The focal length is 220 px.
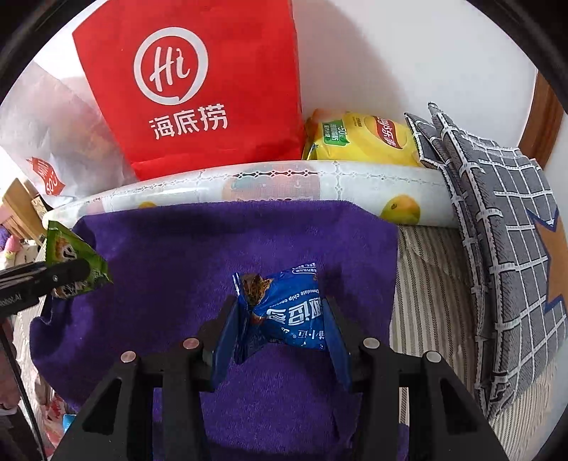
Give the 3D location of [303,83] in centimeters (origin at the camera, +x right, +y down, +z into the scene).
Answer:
(3.3, -22.3, 23.5)

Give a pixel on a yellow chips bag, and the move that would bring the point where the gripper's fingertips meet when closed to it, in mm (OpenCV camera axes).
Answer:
[362,142], offset (89, -150, 78)

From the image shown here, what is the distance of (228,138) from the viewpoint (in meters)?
0.192

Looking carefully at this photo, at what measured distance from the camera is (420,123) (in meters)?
0.205

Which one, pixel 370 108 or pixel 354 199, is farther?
pixel 370 108

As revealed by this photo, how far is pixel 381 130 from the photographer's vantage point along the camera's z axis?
0.219 meters

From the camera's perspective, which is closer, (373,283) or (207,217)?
(373,283)

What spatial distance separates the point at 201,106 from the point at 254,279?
0.545 ft

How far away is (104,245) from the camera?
8.28 inches

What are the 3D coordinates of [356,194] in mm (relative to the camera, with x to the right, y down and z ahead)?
(64, -44, 170)

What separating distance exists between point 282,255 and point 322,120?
0.172m

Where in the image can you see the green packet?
(70,255)

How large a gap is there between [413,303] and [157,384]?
0.599ft

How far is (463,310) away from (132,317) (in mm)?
302

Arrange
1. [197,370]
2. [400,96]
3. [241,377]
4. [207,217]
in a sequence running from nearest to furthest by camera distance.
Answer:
1. [197,370]
2. [241,377]
3. [207,217]
4. [400,96]

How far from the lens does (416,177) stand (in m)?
0.169

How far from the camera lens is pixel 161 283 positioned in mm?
177

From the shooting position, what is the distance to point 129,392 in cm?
4.5

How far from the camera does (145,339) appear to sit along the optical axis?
0.486ft

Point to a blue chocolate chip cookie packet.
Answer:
(288, 312)
